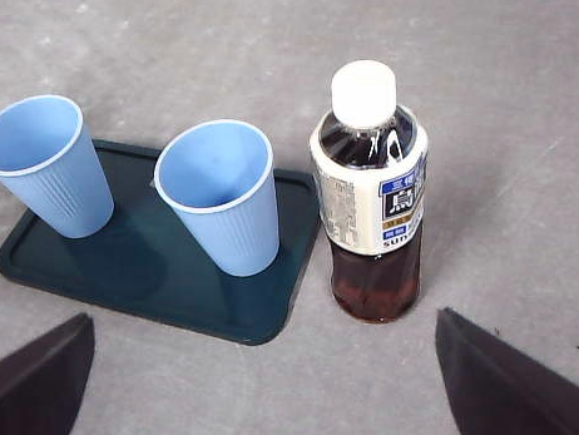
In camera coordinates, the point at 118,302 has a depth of 45 cm.
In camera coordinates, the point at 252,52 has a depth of 61 cm.
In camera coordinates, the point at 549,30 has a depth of 57 cm.
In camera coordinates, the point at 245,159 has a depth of 42 cm.
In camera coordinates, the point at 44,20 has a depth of 70 cm.
